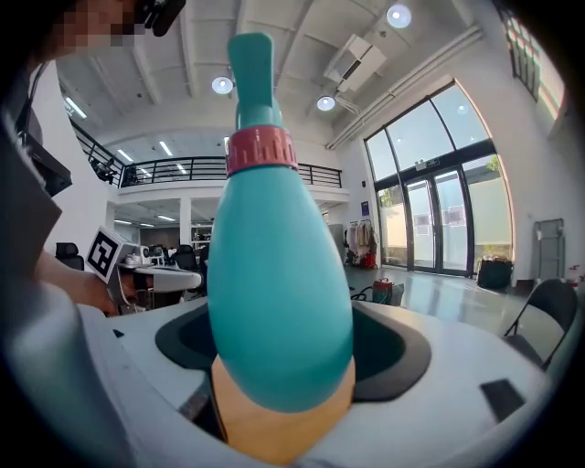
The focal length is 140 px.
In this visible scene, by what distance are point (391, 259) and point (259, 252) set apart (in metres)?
4.534

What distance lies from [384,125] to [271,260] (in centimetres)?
511.9

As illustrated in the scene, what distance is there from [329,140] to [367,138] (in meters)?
1.459

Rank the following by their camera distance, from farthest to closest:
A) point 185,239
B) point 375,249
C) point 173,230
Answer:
1. point 173,230
2. point 375,249
3. point 185,239

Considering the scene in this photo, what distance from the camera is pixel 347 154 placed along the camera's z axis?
4.256 metres

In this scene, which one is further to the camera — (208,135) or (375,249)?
(208,135)

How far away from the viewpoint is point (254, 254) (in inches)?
3.19

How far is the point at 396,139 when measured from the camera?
2.804 metres

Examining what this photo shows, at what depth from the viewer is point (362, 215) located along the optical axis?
3.996m

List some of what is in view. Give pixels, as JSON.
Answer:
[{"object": "pink collar", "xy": [260, 151]}]

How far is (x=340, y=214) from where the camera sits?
4.941 meters

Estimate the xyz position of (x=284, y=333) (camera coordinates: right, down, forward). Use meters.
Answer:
(-0.003, 0.064, 0.077)

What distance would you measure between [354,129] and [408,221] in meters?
3.205

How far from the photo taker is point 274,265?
8.1 centimetres

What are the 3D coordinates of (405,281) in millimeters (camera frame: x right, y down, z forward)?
(2351, 1000, 2249)

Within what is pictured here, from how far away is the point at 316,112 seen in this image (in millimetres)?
3984

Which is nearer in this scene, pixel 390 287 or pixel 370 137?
pixel 390 287

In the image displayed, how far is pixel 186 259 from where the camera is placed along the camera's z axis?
6.102 feet
